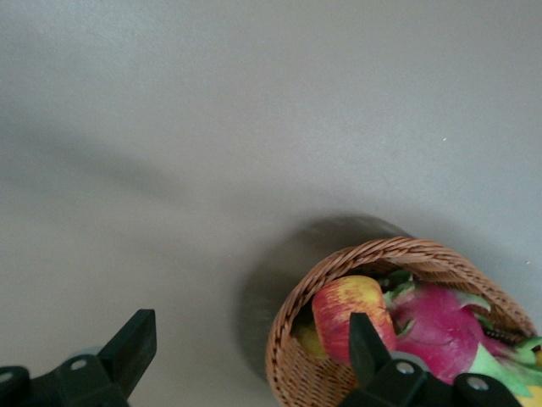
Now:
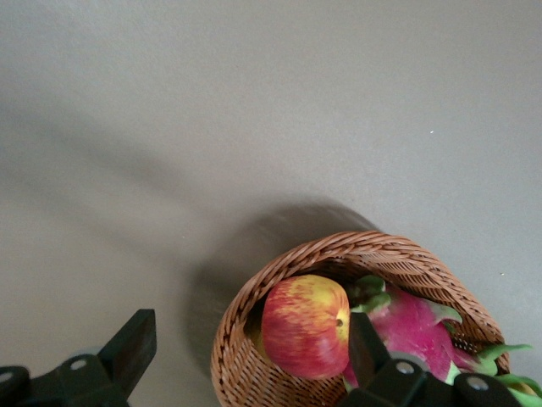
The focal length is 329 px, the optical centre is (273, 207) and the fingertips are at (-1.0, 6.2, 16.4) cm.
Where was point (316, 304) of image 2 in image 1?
[369, 304]
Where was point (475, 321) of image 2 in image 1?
[503, 310]
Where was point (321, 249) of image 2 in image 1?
[354, 257]
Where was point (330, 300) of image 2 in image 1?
[377, 296]
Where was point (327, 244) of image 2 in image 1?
[359, 252]
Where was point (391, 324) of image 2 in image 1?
[417, 307]
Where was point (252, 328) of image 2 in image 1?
[297, 332]
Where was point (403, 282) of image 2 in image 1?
[431, 278]
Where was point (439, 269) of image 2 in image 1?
[463, 265]
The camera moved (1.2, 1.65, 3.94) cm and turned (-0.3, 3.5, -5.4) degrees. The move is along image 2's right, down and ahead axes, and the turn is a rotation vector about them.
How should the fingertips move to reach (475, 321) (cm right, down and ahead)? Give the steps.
In image 1: (503, 310)
Lens distortion: small
Corrected for the turn = (503, 310) rotated by (0.3, -3.5, 5.4) degrees = (464, 324)
Parallax in x = 464 - 475 = -11 px
Pixels from centre = 464 - 273 = 191 px
Depth = (focal length · move right - pixels from centre · move ahead) / parallax = (329 · 1.2 - 191 · 3.94) / (-11) = (394.8 - 752.54) / (-11) = -357.74 / (-11) = 32.5 cm
Right of the camera ≈ 20.2 cm
Down from the camera ≈ 11.4 cm
Offset = (right, down, depth) - fingertips = (20.2, 11.4, 32.5) - (-1.0, 6.2, 16.4) = (21.2, 5.2, 16.1) cm
If I closed now, would that point be between the fingertips? no
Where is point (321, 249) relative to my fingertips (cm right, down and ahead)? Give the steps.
In image 1: (354, 257)
Lens distortion: small
Corrected for the turn = (354, 257) rotated by (0.3, -3.5, 5.4) degrees = (328, 261)
Parallax in y = 261 - 249 = 12 px
Pixels from centre = 261 - 207 = 54 px
Depth = (focal length · move down - pixels from centre · move ahead) / parallax = (329 · 1.65 - 54 · 3.94) / 12 = (542.85 - 212.76) / 12 = 330.09 / 12 = 27.5 cm
Right of the camera = (x - centre x) · depth / focal length = (321 - 273) · 27.5 / 329 = 4.0 cm
Down from the camera = (y - centre y) · depth / focal length = (249 - 207) · 27.5 / 329 = 3.5 cm
Offset = (right, down, depth) - fingertips = (4.0, 3.5, 27.5) - (-1.0, 6.2, 16.4) = (5.0, -2.7, 11.1) cm
If I closed now, would that point be between the fingertips? no
